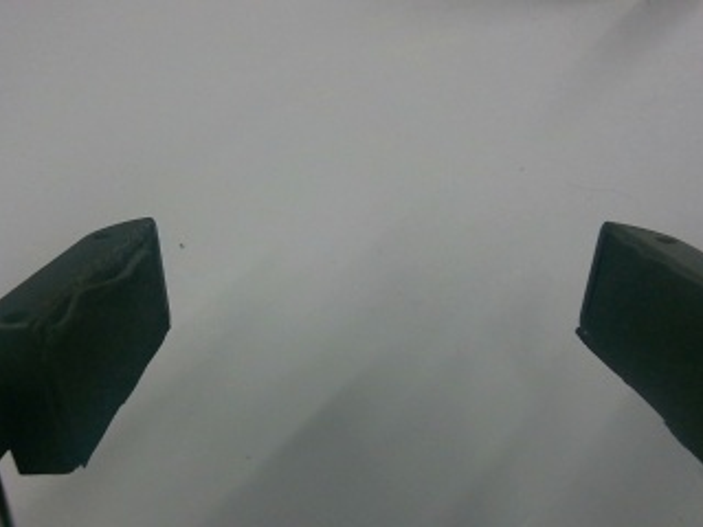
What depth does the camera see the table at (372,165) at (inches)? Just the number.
7
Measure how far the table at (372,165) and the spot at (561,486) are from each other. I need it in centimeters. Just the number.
12
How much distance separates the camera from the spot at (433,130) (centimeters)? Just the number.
19
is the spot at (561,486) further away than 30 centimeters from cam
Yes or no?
no
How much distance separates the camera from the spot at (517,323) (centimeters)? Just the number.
14
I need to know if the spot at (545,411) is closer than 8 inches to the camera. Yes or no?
yes
